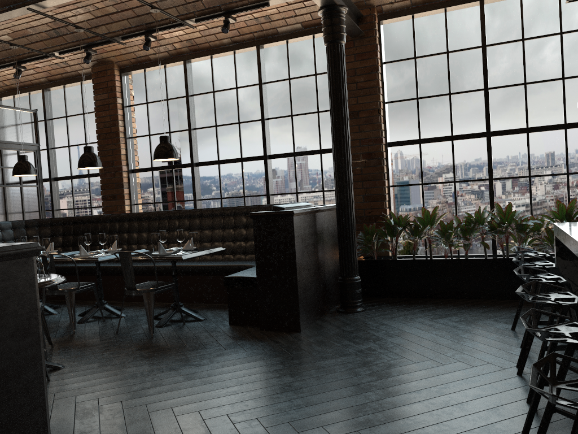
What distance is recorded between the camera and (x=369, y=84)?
6307mm

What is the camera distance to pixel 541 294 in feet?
8.61

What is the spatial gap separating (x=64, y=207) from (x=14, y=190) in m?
0.83

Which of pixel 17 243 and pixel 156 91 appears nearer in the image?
pixel 17 243

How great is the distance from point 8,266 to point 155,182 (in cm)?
609

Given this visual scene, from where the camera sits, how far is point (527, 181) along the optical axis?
5.86 meters

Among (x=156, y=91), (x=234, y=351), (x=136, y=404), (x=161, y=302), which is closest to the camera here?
(x=136, y=404)

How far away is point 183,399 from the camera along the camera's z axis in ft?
10.8

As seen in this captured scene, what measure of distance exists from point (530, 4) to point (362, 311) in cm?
398

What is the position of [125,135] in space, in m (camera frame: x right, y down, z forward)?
(-2.62, -1.30, 8.01)

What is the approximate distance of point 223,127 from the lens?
7395mm

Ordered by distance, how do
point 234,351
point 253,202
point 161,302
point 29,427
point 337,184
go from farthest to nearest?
point 253,202, point 161,302, point 337,184, point 234,351, point 29,427

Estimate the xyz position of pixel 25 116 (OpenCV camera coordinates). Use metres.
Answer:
(-4.45, -1.70, 8.47)

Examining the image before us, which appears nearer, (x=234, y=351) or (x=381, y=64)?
(x=234, y=351)

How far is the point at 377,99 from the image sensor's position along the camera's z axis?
20.6 ft

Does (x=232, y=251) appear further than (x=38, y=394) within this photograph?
Yes

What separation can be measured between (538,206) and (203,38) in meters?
4.96

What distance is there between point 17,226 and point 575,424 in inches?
310

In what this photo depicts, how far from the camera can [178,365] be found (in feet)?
13.1

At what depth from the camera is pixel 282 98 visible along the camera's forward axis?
700cm

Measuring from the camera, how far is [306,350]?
4162 millimetres

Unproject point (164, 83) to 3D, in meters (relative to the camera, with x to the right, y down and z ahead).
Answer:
(-1.93, -2.06, 7.76)

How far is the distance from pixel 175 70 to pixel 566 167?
554 cm
